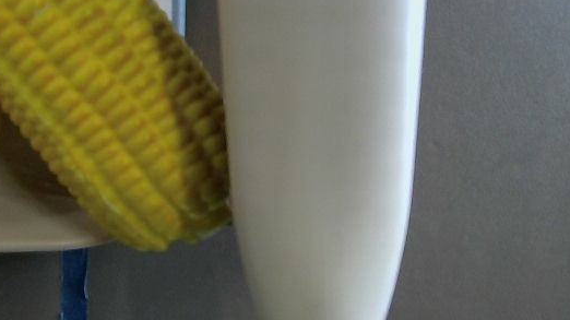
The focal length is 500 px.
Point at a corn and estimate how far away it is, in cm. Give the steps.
Pixel: (80, 82)
Edges: (10, 117), (157, 6)
Apparent size = √((157 − 10)² + (117 − 6)²) = 184 px
True size ≈ 4.2 cm
Distance = focal length × true size ÷ apparent size = 500 × 4.2 ÷ 184 = 11.4 cm
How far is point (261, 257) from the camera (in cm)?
11.1
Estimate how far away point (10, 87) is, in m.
0.11
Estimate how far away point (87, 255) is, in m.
0.19
